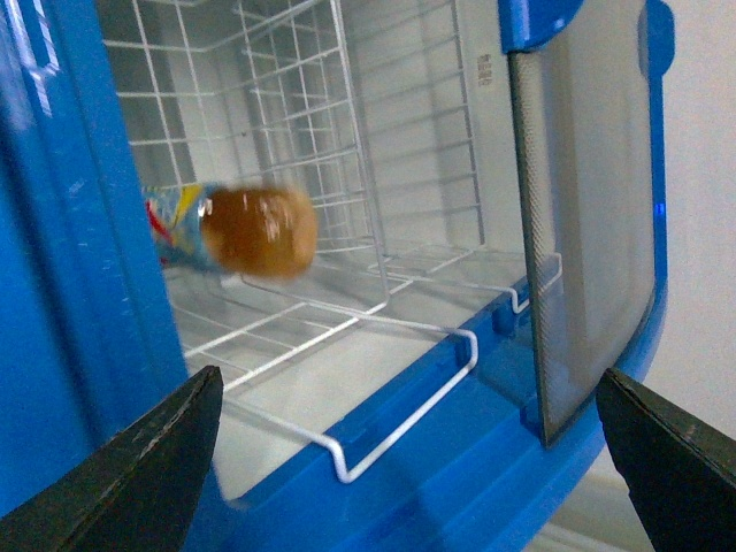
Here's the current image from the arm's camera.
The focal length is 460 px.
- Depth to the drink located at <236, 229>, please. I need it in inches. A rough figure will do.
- 12in
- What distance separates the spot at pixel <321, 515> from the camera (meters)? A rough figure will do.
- 0.21m
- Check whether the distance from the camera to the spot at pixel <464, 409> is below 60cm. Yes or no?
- yes
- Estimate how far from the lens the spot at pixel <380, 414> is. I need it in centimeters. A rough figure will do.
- 27cm
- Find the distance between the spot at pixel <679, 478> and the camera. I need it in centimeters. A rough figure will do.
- 8cm
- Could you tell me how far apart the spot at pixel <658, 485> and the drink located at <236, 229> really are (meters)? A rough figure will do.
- 0.27m
